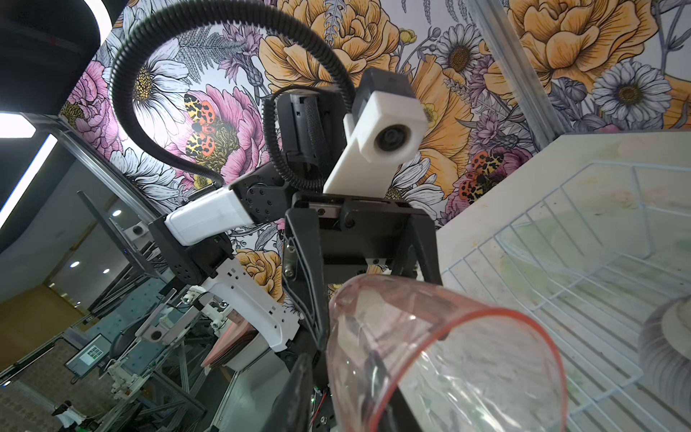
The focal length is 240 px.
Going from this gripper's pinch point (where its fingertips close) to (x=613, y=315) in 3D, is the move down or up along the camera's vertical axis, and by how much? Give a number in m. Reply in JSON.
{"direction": "down", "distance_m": 0.044}

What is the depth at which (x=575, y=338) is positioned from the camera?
293 mm

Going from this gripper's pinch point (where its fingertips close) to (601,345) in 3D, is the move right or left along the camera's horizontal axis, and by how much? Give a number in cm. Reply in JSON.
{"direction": "right", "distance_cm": 29.9}

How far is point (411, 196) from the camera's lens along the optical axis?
731mm

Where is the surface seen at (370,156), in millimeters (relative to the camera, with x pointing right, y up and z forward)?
(20, 42, 151)

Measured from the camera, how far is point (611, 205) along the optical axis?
385mm

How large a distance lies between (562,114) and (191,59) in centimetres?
96.2

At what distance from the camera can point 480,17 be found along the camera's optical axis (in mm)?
589

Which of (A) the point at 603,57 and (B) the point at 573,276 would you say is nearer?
(B) the point at 573,276

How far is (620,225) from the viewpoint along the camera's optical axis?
35.2 cm

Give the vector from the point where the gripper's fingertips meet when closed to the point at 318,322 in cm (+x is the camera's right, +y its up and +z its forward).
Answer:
(-0.9, 0.4, 3.3)

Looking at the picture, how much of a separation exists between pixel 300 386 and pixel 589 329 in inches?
15.23

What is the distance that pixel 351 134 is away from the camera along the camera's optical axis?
0.153 m

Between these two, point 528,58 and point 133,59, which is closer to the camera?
point 133,59

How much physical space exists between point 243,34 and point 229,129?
0.221 metres

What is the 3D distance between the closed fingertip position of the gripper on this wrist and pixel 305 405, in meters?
0.023

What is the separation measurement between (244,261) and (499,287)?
0.707m

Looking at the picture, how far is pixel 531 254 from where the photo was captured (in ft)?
1.369

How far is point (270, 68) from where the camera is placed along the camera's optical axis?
0.635 metres

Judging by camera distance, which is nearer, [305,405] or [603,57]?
[305,405]

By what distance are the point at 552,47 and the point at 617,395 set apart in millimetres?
626

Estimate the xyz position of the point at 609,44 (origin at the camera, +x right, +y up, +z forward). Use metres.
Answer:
(0.484, 0.310, 0.435)

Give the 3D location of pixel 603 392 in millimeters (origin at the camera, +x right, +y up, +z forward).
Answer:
(271, -155, 246)

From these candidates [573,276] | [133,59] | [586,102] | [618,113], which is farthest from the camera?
[586,102]

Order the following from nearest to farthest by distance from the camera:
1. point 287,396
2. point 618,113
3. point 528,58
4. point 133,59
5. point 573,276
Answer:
point 287,396, point 133,59, point 573,276, point 618,113, point 528,58

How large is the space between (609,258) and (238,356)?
101.4cm

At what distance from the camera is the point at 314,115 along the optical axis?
0.218m
